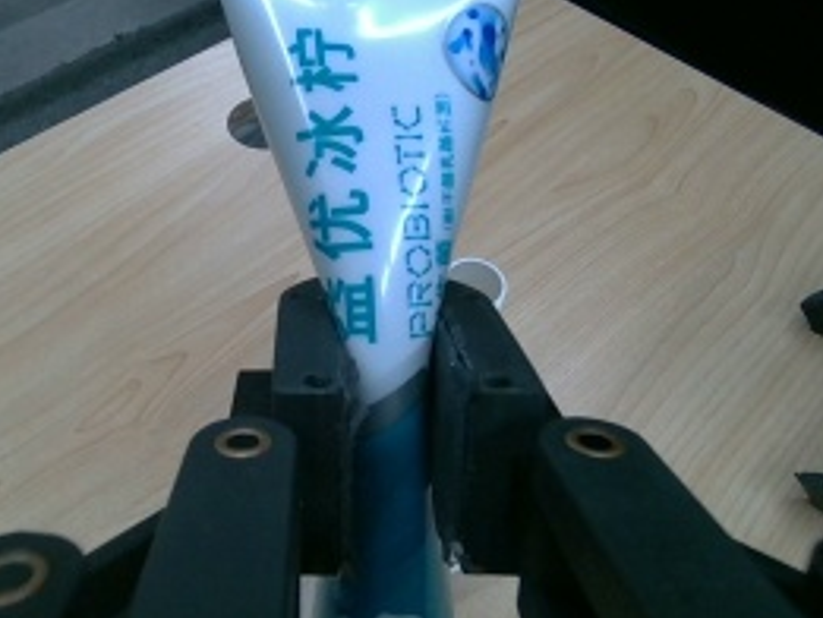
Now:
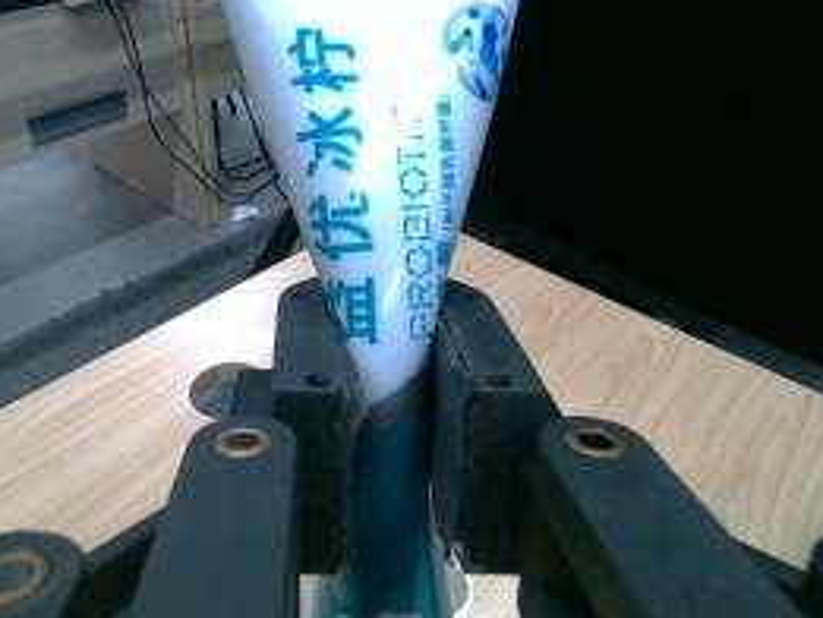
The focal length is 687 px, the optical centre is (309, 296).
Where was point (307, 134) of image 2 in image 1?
moved
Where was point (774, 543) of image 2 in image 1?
[773, 285]
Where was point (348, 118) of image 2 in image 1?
moved
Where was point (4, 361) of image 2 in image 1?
[20, 105]
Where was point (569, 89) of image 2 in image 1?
out of view
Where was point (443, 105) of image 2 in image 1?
moved
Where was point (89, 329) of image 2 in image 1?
[105, 76]
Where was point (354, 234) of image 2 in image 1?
moved
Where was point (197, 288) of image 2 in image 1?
[214, 36]
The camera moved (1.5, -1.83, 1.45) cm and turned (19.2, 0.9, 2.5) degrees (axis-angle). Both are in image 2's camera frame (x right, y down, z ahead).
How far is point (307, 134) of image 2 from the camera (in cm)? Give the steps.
In image 1: it moved, so can't triangulate
Depth ≈ 8.0 cm
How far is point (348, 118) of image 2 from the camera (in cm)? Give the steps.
In image 1: it moved, so can't triangulate
Depth ≈ 7.9 cm
